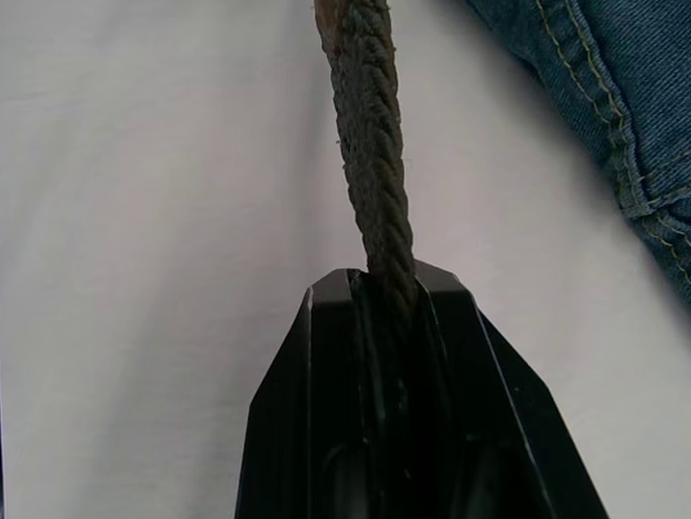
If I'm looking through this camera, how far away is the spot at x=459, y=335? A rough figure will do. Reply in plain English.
I'd say 7 cm.
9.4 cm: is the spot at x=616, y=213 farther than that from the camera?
yes
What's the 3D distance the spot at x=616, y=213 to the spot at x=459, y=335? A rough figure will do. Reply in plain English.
Looks like 14 cm.
